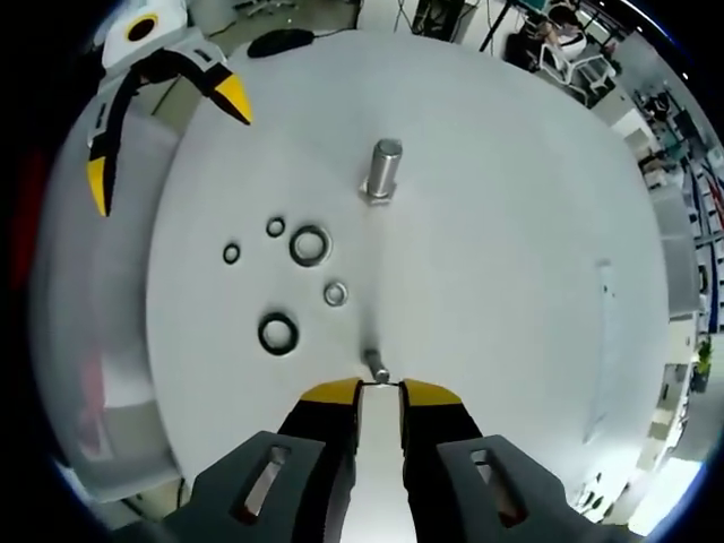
pixel (333,74) vs pixel (387,412) closest: pixel (387,412)
pixel (482,103) vs pixel (492,217) closest: pixel (492,217)
spatial distance pixel (542,217) to pixel (333,74) (m): 0.32
pixel (492,217) to pixel (387,412) straight line (m): 0.21
pixel (548,197) distance from viewpoint (m): 0.24
pixel (542,217) observed depth (m): 0.23
